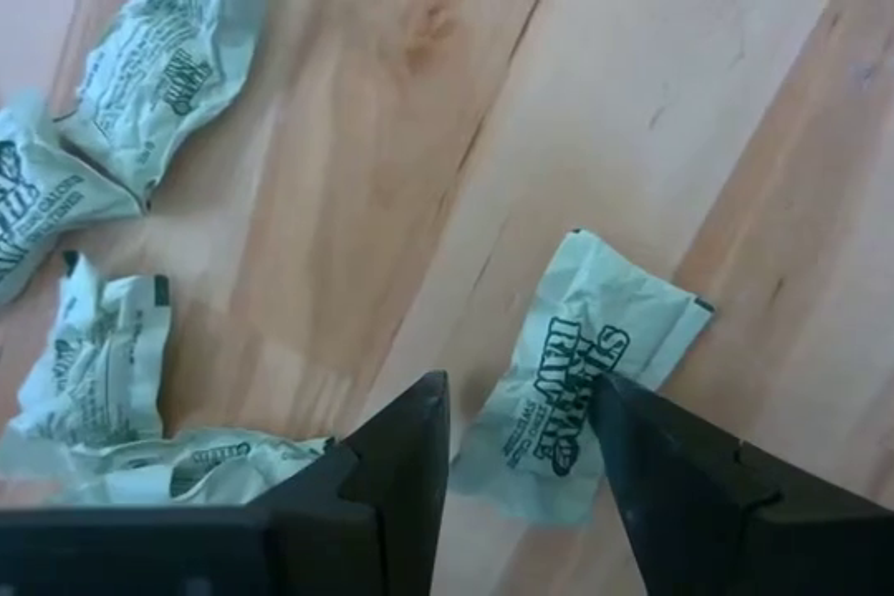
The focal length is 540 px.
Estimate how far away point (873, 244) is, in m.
0.095
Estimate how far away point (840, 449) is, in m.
0.103
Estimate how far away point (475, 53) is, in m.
0.097
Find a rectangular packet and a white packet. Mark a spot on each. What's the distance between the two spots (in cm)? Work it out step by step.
Rectangular packet: at (88, 389), depth ≈ 11.1 cm
White packet: at (611, 320), depth ≈ 10.0 cm
Difference across the image ≈ 10.7 cm
Depth difference = 11.1 - 10.0 = 1.1 cm
Total distance = sqrt(difference across the image^2 + depth difference^2) = sqrt(10.7^2 + 1.1^2) = 10.8 cm
